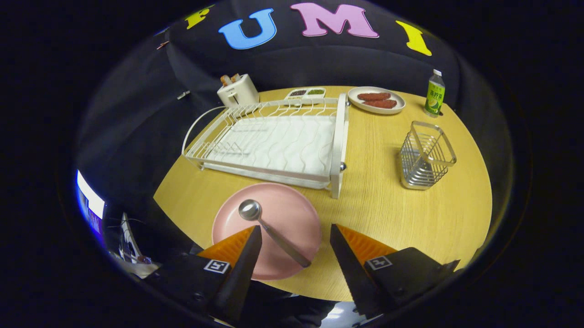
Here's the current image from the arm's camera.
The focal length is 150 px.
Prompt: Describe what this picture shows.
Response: A gripper with black and orange fingers reaches over a light wooden table holding a spoon on a pink plate, a white dish rack, a wire basket, a green bottle and other kitchen items, with colorful letters on a dark backdrop behind.

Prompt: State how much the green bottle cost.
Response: Can't tell from the photo.

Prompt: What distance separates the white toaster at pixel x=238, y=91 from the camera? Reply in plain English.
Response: Judging by eye, the white toaster at pixel x=238, y=91 is 42.6 centimeters from the camera.

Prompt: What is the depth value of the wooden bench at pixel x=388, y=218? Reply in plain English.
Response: Measured from the camera, the wooden bench at pixel x=388, y=218 is 19.6 centimeters away.

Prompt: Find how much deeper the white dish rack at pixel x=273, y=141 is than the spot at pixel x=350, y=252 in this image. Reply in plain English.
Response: The front-to-back separation from the spot at pixel x=350, y=252 back to the white dish rack at pixel x=273, y=141 is 27.9 centimeters.

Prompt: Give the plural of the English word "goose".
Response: The plural of "goose" is "geese".

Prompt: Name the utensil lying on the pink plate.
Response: A spoon.

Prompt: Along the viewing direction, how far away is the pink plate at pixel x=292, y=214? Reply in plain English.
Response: The range from the camera to the pink plate at pixel x=292, y=214 is 24.4 centimeters.

